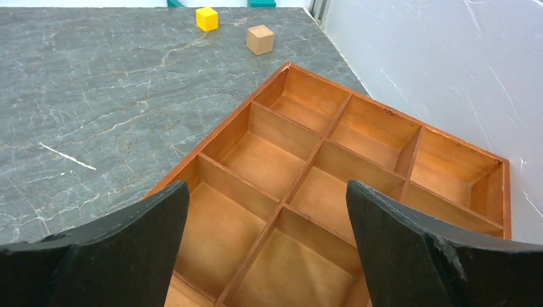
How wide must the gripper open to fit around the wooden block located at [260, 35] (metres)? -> around 0.039 metres
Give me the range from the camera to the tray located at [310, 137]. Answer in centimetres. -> around 27.1 centimetres
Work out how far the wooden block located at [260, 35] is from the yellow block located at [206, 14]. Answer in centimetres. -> around 10.0 centimetres
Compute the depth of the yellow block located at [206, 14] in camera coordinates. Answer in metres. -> around 0.425 metres
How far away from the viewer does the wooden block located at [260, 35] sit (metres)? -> around 0.397 metres
